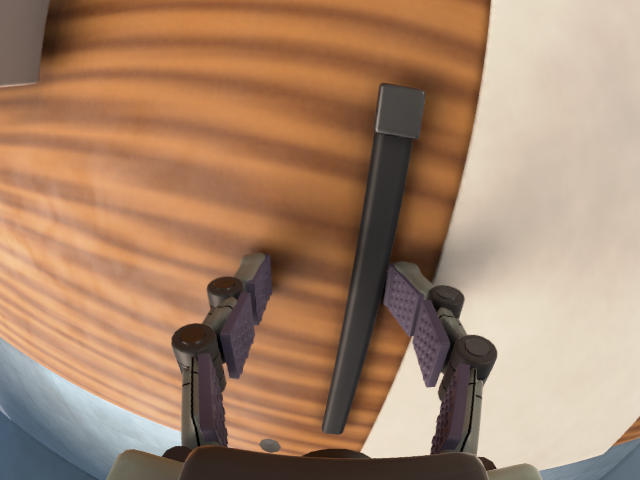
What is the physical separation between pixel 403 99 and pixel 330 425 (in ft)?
0.642

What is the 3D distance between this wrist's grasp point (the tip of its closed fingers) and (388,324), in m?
0.042

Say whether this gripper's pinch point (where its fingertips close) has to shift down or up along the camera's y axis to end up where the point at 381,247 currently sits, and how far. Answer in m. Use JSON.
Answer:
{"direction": "up", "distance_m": 0.021}

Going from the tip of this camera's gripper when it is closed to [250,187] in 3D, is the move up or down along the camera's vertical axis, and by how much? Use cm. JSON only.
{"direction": "up", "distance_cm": 4.7}

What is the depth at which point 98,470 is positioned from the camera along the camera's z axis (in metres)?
2.495

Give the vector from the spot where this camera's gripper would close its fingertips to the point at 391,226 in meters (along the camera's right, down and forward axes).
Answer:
(0.024, -0.030, -0.008)

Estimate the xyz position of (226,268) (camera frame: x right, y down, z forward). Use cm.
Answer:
(-4.7, 1.4, 15.5)

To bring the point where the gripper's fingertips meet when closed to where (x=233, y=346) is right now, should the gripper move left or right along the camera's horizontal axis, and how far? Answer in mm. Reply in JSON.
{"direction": "left", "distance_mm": 35}

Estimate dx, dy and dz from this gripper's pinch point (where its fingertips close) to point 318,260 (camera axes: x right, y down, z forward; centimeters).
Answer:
(-0.7, -1.4, 1.0)

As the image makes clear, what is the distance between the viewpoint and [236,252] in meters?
0.150

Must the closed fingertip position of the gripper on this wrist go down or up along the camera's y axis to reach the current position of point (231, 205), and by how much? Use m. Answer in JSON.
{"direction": "up", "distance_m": 0.040}

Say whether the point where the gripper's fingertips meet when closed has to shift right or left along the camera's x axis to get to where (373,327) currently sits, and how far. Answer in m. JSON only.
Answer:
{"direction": "right", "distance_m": 0.021}

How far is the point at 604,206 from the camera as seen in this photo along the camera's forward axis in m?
0.118

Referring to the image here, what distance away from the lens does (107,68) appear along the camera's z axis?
118 millimetres

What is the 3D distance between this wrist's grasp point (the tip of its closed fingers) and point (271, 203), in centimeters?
4.9

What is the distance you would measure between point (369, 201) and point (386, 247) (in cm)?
2.2

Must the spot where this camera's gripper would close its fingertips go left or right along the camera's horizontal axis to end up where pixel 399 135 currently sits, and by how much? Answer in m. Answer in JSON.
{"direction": "right", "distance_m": 0.024}

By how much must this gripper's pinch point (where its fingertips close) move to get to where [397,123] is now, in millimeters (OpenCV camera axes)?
(23, -67, -28)

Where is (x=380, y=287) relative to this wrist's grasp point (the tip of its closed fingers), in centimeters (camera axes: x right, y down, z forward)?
(2.2, -0.2, 0.4)
